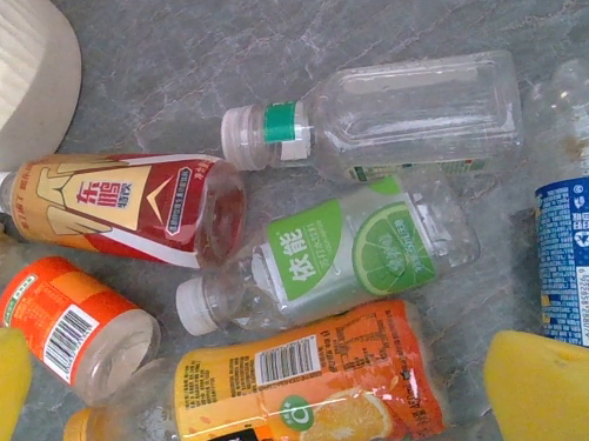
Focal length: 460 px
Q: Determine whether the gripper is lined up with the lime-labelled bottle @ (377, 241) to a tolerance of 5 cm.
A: No
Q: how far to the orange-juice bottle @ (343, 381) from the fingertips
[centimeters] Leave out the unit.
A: 13.4
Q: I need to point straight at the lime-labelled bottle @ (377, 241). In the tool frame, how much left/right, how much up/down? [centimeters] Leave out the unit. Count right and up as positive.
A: (5.9, -5.3)
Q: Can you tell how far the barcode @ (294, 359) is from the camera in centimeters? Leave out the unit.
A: 22.1
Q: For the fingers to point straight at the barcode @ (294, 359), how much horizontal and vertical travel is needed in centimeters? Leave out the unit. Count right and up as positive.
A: (1.8, -10.3)
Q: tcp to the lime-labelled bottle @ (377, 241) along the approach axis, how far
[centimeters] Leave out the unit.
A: 11.9
